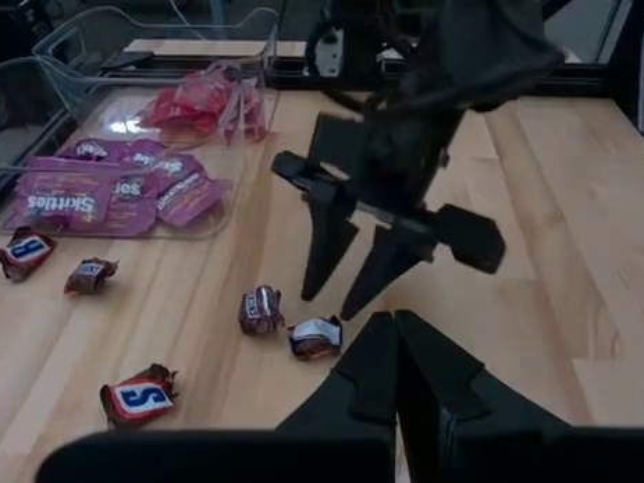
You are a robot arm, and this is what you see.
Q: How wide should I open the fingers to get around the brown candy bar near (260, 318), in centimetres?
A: 3.1 centimetres.
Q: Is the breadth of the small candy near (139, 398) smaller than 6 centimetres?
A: Yes.
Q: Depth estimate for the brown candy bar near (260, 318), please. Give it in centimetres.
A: 34.0 centimetres.
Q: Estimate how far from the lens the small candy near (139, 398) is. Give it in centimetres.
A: 29.4 centimetres.
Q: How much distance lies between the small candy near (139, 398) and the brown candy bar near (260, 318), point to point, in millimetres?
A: 97 millimetres.
